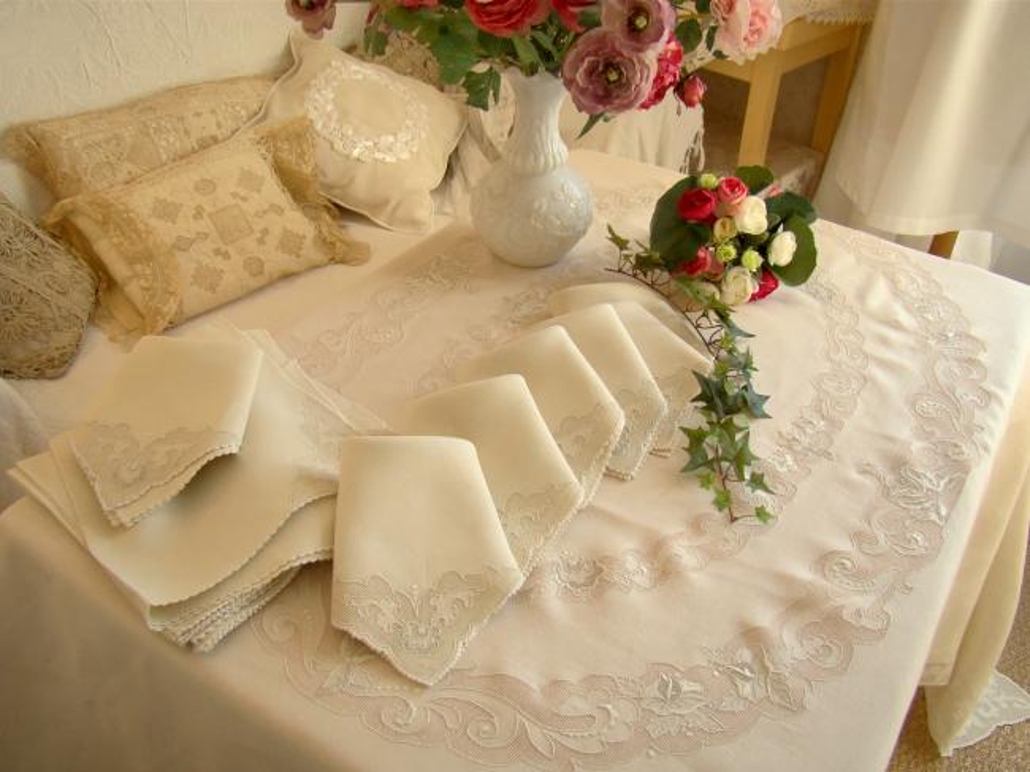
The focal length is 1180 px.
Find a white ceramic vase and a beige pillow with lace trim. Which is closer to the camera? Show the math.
White ceramic vase: at (533, 183), depth ≈ 142.5 cm
Beige pillow with lace trim: at (206, 230), depth ≈ 158.2 cm
Comparison: 142.5 < 158.2
Closer to the camera: white ceramic vase
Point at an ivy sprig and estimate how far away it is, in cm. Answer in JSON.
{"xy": [717, 389], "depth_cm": 126.1}
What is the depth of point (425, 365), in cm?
133.1
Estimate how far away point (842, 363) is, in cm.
135.9
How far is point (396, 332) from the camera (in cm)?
137.9
